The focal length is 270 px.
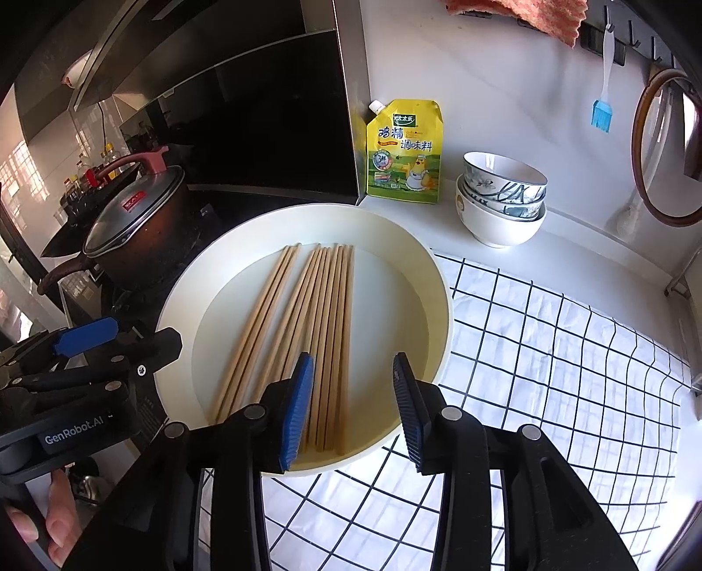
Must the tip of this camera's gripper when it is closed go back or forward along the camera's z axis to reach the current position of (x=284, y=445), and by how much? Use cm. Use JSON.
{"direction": "back", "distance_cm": 6.1}

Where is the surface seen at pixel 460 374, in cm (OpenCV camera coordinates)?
(11.0, 7.5, 25.2)

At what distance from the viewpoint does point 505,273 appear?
0.975ft

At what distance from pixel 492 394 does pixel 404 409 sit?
0.641 ft

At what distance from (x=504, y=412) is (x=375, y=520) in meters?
0.16

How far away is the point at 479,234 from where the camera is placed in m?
0.33

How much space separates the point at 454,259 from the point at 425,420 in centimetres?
28.5

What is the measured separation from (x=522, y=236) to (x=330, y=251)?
253mm

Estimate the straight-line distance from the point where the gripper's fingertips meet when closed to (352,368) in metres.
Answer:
0.12

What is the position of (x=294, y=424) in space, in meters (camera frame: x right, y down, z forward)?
(-0.019, 0.041, 0.081)

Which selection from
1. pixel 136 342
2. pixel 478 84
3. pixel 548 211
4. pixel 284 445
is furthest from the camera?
pixel 548 211

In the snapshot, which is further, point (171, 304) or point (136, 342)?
point (171, 304)

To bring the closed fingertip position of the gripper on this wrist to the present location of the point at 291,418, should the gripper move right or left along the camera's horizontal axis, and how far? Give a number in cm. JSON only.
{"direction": "left", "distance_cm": 2.1}

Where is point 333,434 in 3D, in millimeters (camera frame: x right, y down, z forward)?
(-16, 113, 207)

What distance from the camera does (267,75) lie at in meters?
0.29

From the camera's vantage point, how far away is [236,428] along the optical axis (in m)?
0.07

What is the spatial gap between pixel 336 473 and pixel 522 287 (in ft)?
0.96

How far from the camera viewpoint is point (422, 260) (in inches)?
10.17

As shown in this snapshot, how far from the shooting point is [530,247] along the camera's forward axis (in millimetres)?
351

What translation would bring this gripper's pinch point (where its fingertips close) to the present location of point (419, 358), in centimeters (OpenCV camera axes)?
(6.1, 1.8, 11.5)

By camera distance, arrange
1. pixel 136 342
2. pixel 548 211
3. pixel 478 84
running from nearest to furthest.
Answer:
pixel 136 342
pixel 478 84
pixel 548 211

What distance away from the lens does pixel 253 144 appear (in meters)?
0.42

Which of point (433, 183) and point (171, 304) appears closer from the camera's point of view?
point (171, 304)

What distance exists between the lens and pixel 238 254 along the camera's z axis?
1.057 feet

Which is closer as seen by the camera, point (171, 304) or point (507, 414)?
point (507, 414)

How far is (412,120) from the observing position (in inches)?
13.87

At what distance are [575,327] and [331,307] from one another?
0.30 metres
